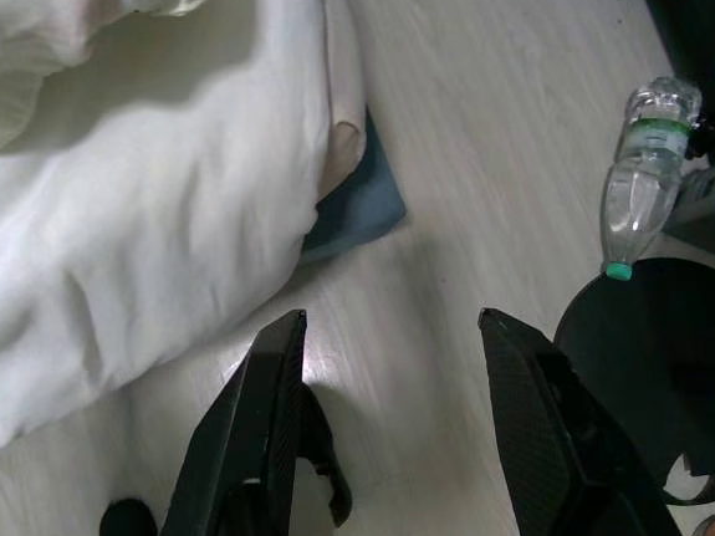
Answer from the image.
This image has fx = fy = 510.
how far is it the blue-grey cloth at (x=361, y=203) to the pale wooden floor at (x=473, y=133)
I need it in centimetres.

25.8 centimetres

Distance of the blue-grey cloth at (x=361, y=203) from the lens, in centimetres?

43.9 centimetres

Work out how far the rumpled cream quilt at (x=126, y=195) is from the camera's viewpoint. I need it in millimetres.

208 millimetres

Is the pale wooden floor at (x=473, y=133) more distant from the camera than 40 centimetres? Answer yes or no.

yes

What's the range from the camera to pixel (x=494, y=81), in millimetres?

632 millimetres

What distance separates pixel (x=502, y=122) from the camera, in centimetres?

62.7 centimetres

